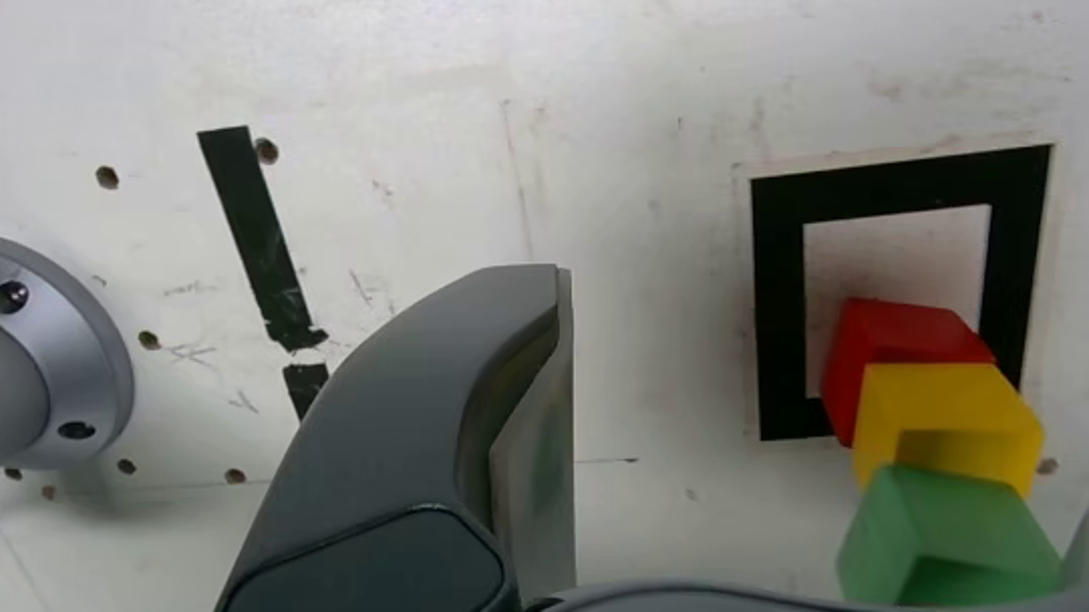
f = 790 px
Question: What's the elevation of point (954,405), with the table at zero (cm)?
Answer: Around 7.2 centimeters.

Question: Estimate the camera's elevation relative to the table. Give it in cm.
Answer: Around 27.1 centimeters.

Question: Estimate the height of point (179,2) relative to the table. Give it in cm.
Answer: Around 0.0 centimeters.

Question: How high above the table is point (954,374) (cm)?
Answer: Around 5.6 centimeters.

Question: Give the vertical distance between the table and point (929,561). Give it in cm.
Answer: Around 11.8 centimeters.

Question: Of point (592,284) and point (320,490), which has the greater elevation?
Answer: Point (320,490).

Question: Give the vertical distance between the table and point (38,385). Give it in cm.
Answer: Around 1.8 centimeters.

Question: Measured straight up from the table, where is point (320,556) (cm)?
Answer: Around 21.6 centimeters.

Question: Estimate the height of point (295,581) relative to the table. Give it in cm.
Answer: Around 21.9 centimeters.

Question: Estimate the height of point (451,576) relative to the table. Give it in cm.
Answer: Around 21.9 centimeters.

